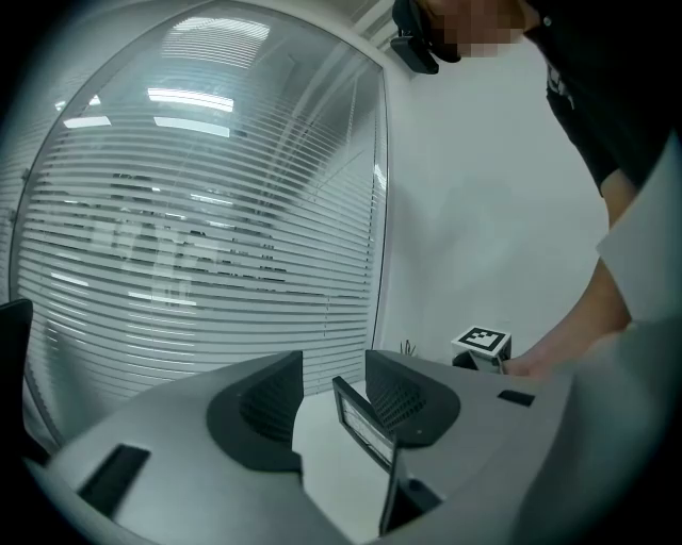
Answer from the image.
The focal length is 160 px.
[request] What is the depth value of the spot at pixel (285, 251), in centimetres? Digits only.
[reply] 34.7
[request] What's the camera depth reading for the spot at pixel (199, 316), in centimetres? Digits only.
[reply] 25.1
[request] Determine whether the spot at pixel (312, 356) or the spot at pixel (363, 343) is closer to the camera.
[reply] spot at pixel (312, 356)
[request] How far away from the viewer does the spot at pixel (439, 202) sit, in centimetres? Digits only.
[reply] 44.7
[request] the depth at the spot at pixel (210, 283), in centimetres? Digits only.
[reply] 26.5
